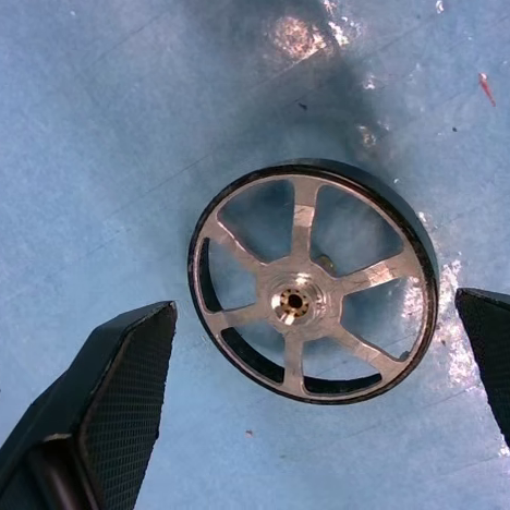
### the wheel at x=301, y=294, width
around 8.1 centimetres

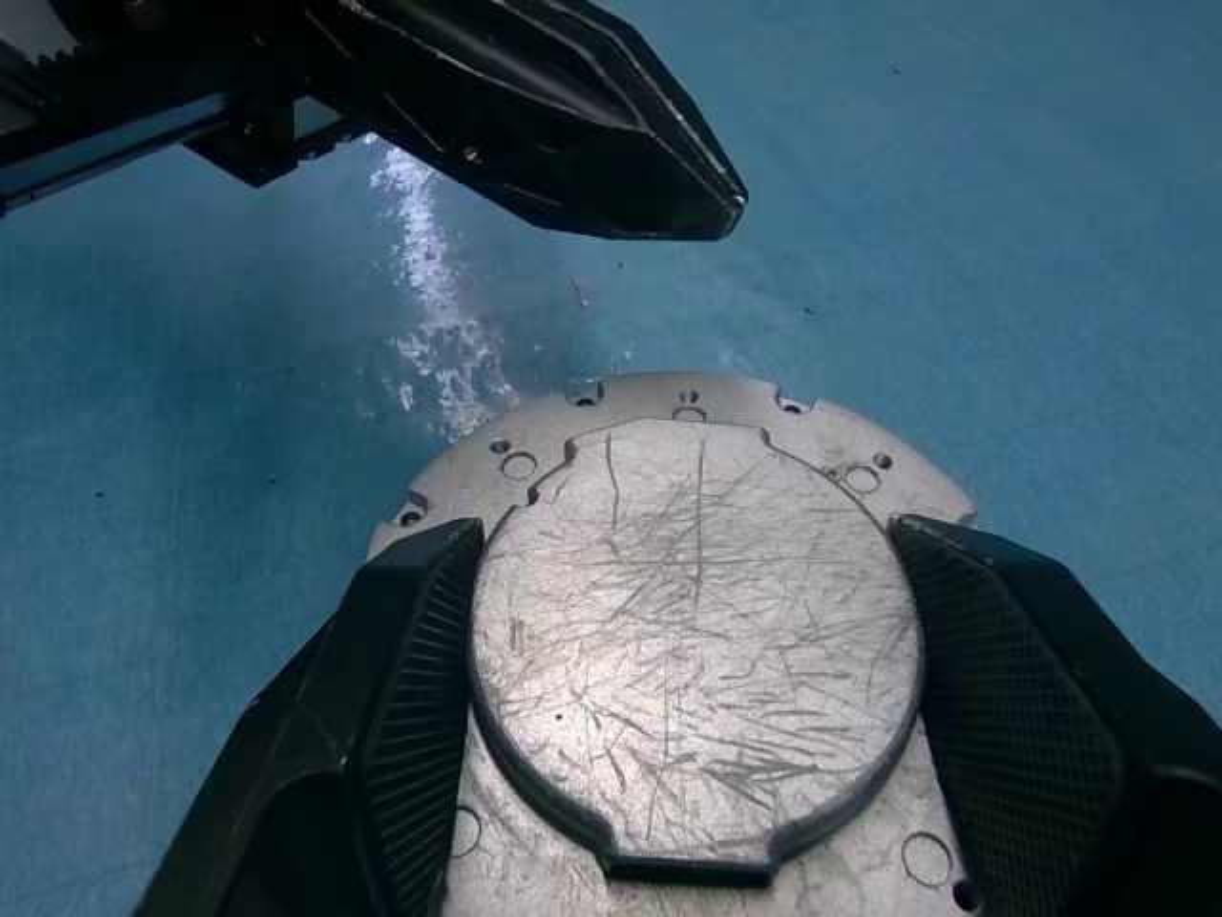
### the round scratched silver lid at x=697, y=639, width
around 5.4 centimetres

